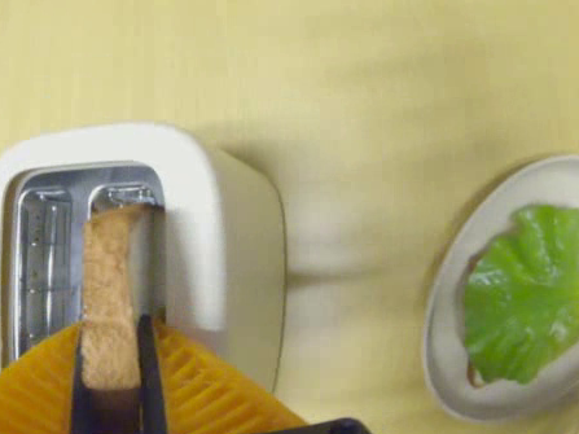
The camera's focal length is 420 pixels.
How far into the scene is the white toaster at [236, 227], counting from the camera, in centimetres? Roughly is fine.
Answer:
17 centimeters
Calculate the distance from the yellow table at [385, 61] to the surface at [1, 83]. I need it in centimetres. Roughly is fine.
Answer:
39 centimeters
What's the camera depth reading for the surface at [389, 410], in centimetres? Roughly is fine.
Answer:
29 centimeters
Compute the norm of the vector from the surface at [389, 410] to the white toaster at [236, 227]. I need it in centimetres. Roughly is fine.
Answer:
23 centimeters
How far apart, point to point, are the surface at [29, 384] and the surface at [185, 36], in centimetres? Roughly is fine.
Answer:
33 centimeters
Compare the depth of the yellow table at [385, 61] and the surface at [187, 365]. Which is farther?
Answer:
The yellow table at [385, 61]
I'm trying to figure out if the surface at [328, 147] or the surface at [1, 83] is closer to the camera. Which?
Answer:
The surface at [328, 147]
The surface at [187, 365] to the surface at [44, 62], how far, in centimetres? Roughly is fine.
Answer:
39 centimeters
